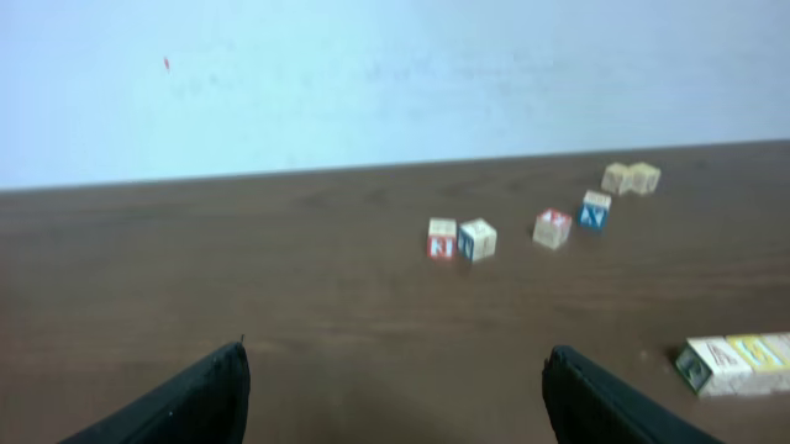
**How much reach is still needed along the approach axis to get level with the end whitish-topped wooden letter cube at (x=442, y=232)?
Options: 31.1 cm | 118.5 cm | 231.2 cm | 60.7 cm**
31.1 cm

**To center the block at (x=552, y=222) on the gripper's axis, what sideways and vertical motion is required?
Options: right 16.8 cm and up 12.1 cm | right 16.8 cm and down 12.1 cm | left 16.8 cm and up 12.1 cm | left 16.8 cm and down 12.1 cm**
right 16.8 cm and down 12.1 cm

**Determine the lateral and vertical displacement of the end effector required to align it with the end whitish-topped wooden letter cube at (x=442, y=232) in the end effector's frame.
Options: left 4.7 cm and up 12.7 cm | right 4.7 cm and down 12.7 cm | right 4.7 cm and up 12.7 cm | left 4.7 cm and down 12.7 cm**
right 4.7 cm and down 12.7 cm

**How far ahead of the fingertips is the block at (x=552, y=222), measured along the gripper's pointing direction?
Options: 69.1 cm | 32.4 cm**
32.4 cm

